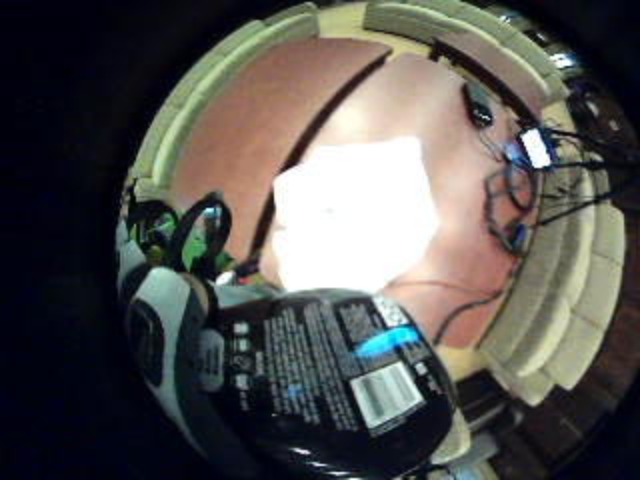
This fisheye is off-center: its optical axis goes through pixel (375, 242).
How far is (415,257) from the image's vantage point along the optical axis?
31.7cm

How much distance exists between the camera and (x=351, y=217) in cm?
30.1

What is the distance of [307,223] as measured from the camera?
297 mm

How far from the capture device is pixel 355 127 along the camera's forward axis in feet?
0.943

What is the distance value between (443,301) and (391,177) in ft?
0.960

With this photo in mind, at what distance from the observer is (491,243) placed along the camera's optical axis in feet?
1.106

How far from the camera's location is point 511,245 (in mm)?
322

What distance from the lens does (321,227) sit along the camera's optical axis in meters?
0.300

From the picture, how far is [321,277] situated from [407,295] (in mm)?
184

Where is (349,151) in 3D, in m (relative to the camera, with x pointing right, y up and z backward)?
(-0.052, 0.179, -0.288)

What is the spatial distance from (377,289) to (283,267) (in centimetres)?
19.9

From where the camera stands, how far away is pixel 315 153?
28.5 centimetres

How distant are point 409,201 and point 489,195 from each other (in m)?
0.208

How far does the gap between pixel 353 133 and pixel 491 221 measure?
0.362 metres

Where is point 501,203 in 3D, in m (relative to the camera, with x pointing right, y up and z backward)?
(0.322, 0.100, -0.330)

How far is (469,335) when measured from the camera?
35.7cm

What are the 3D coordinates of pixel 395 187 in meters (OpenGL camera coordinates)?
(0.037, 0.103, -0.296)

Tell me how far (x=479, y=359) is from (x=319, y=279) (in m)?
1.287
